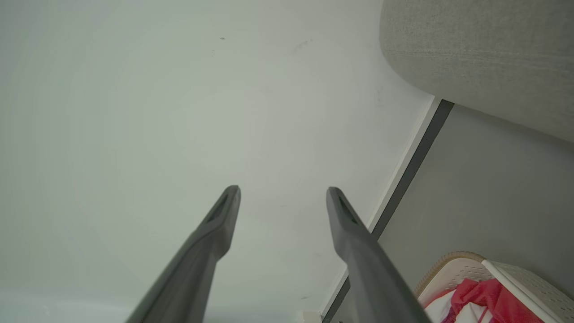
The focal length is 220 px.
please estimate depth for the surface at (259, 233)
[centimetres]
74.1
In the actual world, the seat at (484, 58) is how far from the surface at (326, 117) (centimetres)?
38.7
which of the seat at (484, 58) and the clothing at (488, 296) does the camera see from farther away
clothing
Please estimate how far the surface at (259, 233) lies from the clothing at (488, 296). [centimetres]
58.4
Range to the surface at (326, 117) (centimetres)?
55.8
Need to know the nearer one: the surface at (505, 193) or the surface at (58, 270).
surface at (505, 193)
